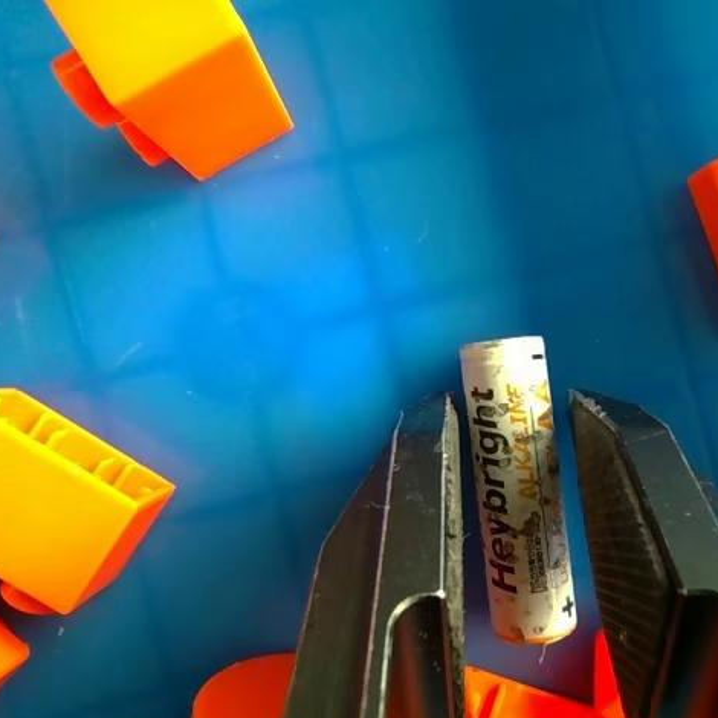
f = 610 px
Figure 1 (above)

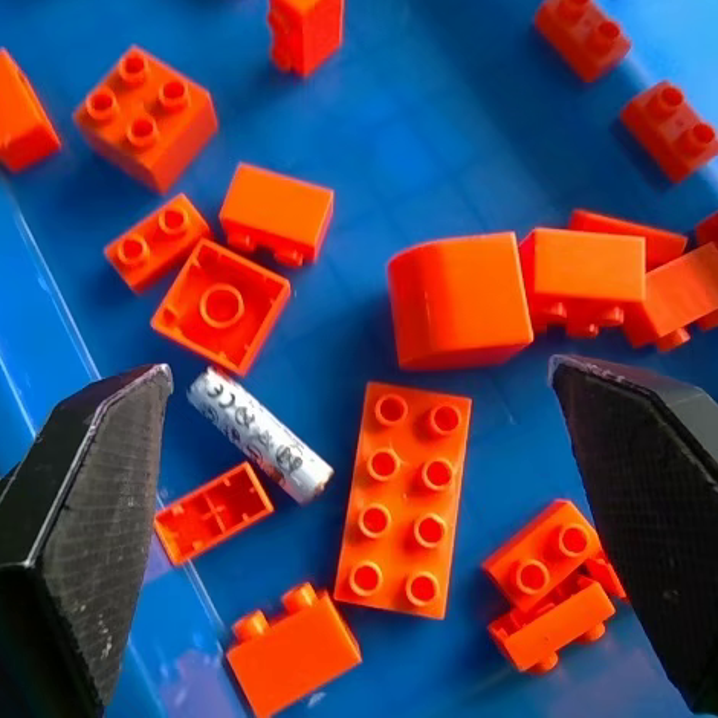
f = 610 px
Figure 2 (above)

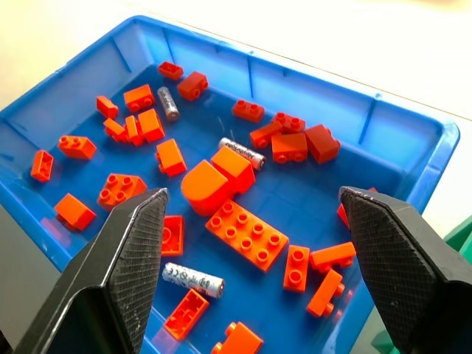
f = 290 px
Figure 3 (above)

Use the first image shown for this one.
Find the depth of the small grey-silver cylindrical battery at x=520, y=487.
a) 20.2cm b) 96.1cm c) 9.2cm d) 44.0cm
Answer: c)
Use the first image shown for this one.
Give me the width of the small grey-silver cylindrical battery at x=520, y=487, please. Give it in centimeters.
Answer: 1.3cm
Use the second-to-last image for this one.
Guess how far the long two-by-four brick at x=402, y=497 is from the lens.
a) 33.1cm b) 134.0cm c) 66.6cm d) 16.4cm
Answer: d)
